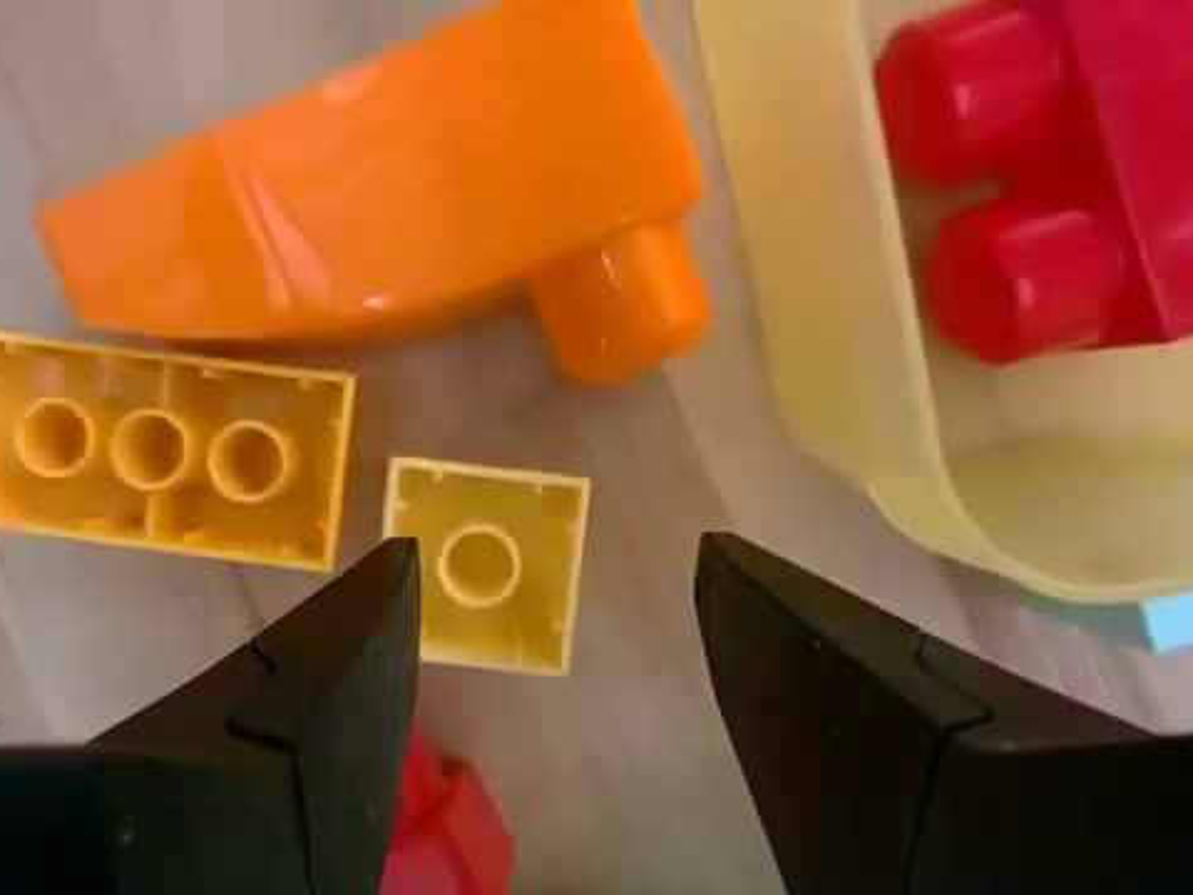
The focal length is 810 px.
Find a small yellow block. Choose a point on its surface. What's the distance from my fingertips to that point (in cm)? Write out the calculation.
Where the fingertips would meet: pixel (577, 585), depth ≈ 10.9 cm
Small yellow block: pixel (483, 565), depth ≈ 13.8 cm
Ahead = object depth - fingertip depth = 13.8 - 10.9 = 2.9 cm
Right of the fingertips ≈ -1.3 cm
Down from the fingertips ≈ 0.2 cm
Distance = √(ahead² + right² + down²) = √(2.9² + (-1.3)² + 0.2²) = 3.2 cm
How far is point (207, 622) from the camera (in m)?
0.155
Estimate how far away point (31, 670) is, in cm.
15.6
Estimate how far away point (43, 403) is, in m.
0.132
